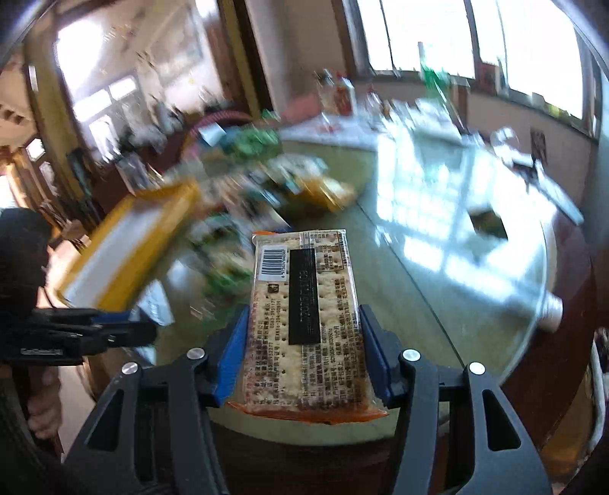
how far is it the surface at [351, 275] to the surface at [336, 79]
Use millimeters. Digits only. 892
How far apart are the surface at [374, 126] and the surface at [307, 313] in real space, point to point? Use millimeters. Digits only. 643
Checking: how far is the surface at [303, 241] from my camera right now? Use millimeters. Digits only. 133
What distance separates the surface at [374, 126] from the camera? Use millimeters. Digits only. 580
Tell me how far it is between the surface at [362, 55] and the surface at [257, 261]. Use millimeters. Digits only. 1833
Tell me the distance between the camera and the surface at [307, 313]. Use millimeters. Digits only. 107
distance camera the surface at [336, 79]
Use millimeters. Digits only. 708
What's the depth to the surface at [362, 55]? Use millimeters. Digits only. 1203
